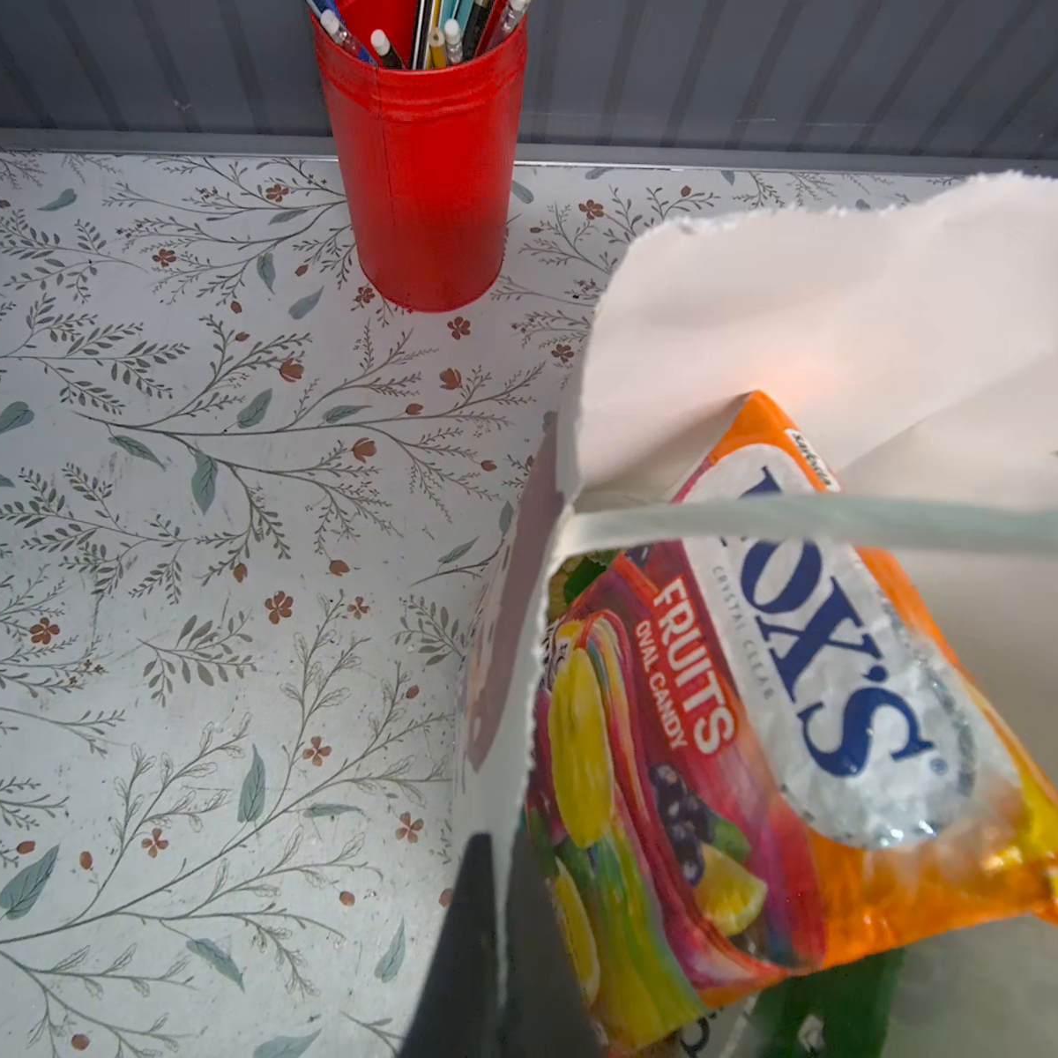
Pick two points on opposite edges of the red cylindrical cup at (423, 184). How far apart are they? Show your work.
Actual span ≈ 14.3 cm
Endpoints: (421, 72), (426, 311)
Apparent span = √((426 − 421)² + (311 − 72)²) = 239 px
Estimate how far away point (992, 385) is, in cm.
15.6
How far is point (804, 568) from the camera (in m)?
0.132
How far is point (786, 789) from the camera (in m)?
0.124
